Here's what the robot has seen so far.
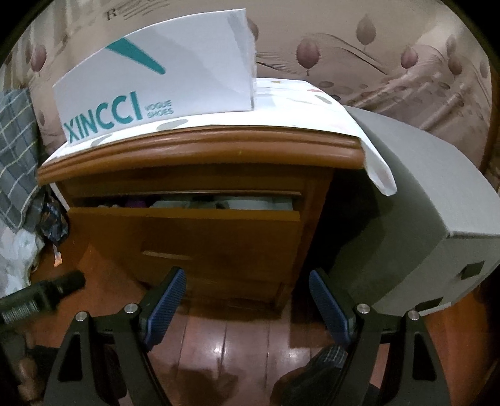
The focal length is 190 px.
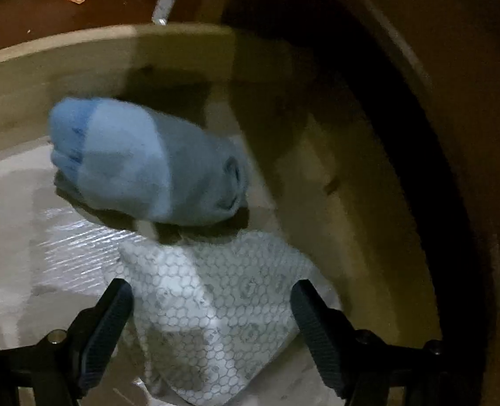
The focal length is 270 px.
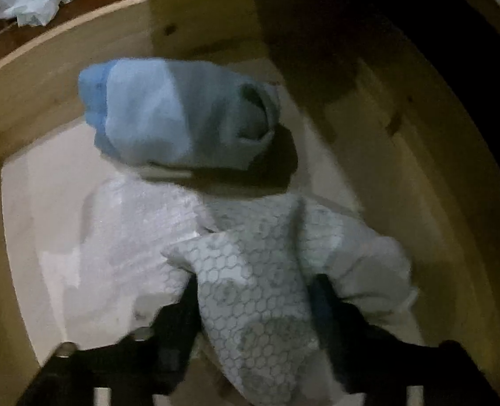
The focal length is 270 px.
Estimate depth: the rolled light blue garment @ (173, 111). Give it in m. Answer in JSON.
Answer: {"value_m": 0.108}
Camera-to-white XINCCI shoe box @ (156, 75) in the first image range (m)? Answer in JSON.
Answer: {"value_m": 0.138}
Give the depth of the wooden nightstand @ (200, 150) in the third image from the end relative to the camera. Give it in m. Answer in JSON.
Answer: {"value_m": 0.143}
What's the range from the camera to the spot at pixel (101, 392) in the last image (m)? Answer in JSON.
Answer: {"value_m": 0.101}
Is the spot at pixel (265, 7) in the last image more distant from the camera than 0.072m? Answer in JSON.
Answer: {"value": true}
